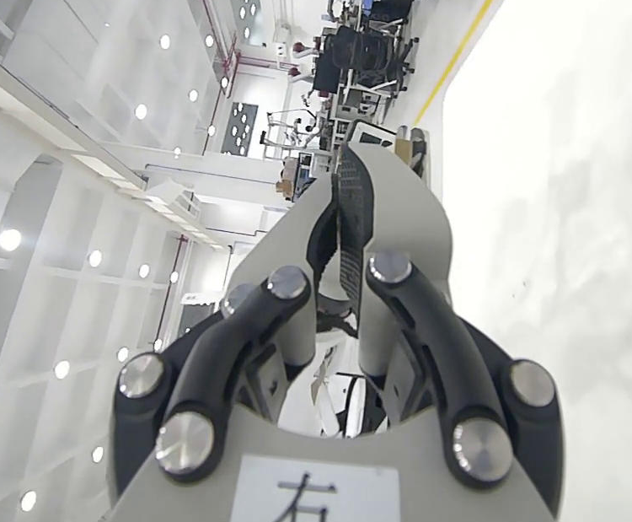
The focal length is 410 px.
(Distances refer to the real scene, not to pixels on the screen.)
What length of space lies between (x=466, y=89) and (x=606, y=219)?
345mm

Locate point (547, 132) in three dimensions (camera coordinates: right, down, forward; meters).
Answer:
(0.215, -0.116, 0.349)

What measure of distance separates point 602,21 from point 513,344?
0.30 metres

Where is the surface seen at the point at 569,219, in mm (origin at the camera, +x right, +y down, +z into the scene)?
(206, -33, 321)

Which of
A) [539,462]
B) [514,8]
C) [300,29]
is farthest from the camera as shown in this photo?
[300,29]

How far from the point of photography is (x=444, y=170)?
2.053 ft

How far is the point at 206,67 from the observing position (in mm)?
6397

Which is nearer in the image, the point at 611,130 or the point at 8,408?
the point at 611,130

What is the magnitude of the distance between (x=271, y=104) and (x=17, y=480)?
5904 millimetres

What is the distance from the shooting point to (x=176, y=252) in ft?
22.68

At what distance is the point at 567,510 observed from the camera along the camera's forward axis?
1.068 feet

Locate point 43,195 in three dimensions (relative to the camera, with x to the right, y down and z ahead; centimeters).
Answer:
(-274.6, -63.9, 392.9)

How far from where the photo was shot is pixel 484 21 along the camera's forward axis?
7.635ft

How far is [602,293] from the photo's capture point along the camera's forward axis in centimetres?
28.5

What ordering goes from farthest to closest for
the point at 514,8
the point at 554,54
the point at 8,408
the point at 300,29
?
the point at 300,29
the point at 8,408
the point at 514,8
the point at 554,54

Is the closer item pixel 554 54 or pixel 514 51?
pixel 554 54

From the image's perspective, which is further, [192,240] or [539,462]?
[192,240]

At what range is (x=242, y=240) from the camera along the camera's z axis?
7034mm

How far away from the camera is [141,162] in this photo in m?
5.10

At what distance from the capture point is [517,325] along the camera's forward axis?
40.3cm

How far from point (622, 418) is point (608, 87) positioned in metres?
0.23

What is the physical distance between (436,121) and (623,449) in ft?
11.53

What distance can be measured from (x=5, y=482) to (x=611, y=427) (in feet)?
18.20
